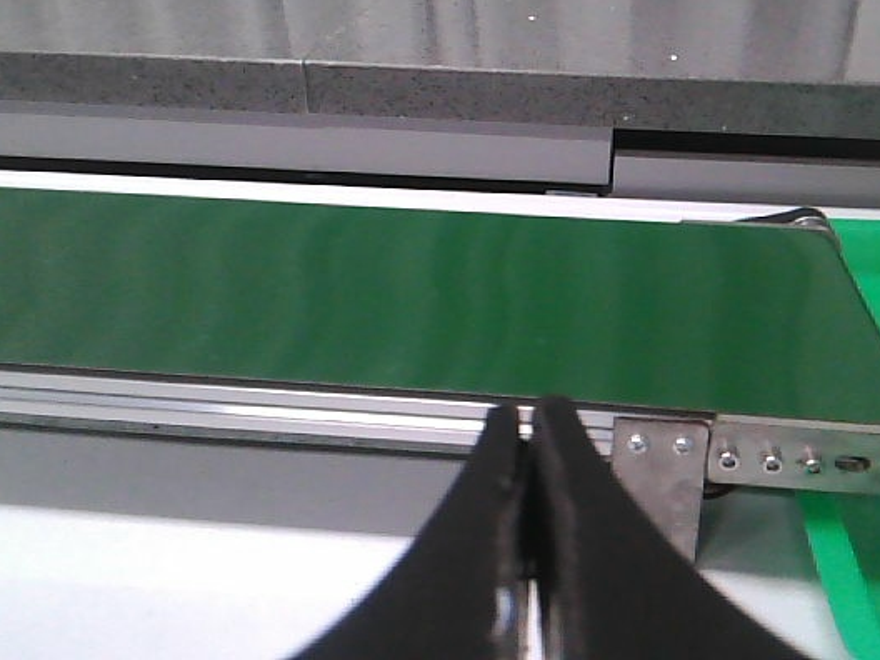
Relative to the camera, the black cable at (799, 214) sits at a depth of 43 cm.
